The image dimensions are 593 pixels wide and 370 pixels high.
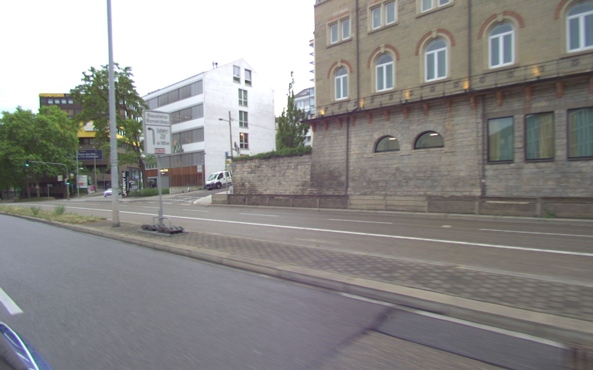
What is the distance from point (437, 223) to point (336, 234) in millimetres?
4676

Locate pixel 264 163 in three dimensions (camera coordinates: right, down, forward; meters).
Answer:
(-2.78, -1.76, 28.31)

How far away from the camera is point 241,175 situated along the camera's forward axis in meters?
30.3

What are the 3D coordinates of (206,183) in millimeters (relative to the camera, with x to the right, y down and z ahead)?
(-11514, -140, 42016)

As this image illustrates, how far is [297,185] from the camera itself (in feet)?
85.0

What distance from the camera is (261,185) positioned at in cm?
2853

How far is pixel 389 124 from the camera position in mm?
20839

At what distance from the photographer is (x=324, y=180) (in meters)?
24.1

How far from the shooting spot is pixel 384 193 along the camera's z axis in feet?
56.1

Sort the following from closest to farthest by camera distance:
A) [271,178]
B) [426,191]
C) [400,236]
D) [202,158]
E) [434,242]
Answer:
[434,242] < [400,236] < [426,191] < [271,178] < [202,158]

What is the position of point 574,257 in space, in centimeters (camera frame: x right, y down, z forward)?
(511, 129, 622)

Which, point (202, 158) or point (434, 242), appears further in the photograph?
point (202, 158)

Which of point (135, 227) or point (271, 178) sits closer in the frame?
point (135, 227)

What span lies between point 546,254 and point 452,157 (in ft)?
42.1

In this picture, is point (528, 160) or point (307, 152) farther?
point (307, 152)

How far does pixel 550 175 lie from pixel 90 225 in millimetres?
19754

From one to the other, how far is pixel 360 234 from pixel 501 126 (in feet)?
40.8

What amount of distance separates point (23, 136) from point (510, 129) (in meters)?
77.3

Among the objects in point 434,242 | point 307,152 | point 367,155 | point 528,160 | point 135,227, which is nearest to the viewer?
point 434,242

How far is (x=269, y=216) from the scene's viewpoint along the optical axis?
1522cm

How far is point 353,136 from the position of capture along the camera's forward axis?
2246 centimetres

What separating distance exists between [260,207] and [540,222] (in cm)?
1465

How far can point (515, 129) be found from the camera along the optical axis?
55.0 ft
